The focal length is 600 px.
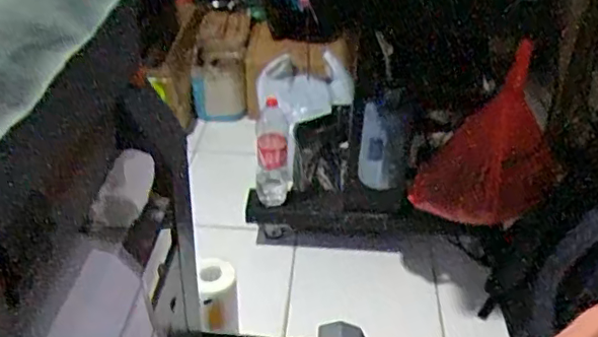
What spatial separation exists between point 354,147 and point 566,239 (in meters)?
0.64

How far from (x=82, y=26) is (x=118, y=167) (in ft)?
0.34

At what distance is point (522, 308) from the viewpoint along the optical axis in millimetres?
1409

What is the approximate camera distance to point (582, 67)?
1443 millimetres

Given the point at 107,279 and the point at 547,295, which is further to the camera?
the point at 547,295

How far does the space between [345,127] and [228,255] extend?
1.700 ft

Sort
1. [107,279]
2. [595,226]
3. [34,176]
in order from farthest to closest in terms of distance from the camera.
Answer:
[595,226], [107,279], [34,176]

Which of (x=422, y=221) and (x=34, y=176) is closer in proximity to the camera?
(x=34, y=176)

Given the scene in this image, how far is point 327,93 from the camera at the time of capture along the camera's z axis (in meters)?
1.87

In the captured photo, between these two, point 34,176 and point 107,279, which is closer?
point 34,176

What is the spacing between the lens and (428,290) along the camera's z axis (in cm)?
155.4

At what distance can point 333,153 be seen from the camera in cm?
174.3

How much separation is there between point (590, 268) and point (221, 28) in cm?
125.1

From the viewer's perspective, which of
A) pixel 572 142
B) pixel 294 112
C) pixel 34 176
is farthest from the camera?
pixel 294 112

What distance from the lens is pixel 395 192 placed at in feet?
5.19

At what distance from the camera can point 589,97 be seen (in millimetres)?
1454

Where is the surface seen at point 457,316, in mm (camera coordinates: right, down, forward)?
(393, 365, 1483)

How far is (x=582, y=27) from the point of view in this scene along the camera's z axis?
140.7cm

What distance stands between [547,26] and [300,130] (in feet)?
2.48

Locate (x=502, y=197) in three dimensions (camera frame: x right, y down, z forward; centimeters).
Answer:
(47.6, 6.8, 140.1)

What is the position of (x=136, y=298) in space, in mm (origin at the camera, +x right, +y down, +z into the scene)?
(-103, 83, 379)

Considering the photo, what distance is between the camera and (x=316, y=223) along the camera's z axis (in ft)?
5.35

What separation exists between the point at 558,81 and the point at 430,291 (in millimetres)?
607
